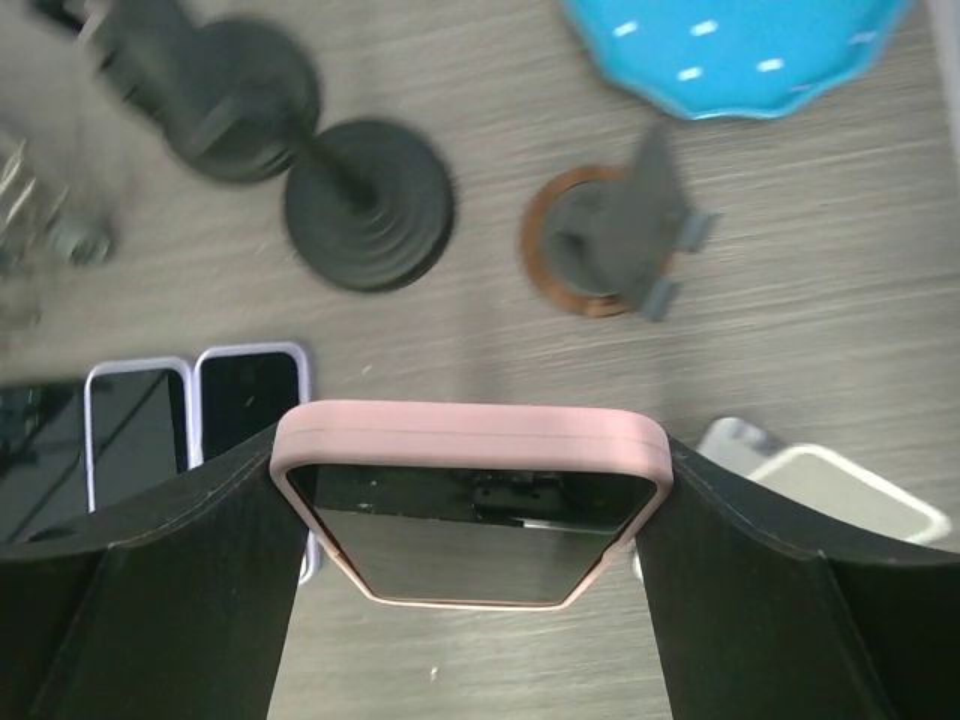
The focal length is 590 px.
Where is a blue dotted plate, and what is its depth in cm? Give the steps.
Position in the image: (708, 59)
Edge pixels: (594, 60), (875, 60)
Span in the image = 875 - 594 = 281 px
Real span ≈ 15.6 cm
Depth = focal length · real span / span in the image = 590 · 15.6 / 281 = 32.8 cm
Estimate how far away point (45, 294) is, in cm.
39.8
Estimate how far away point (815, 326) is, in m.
0.35
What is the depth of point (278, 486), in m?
0.11
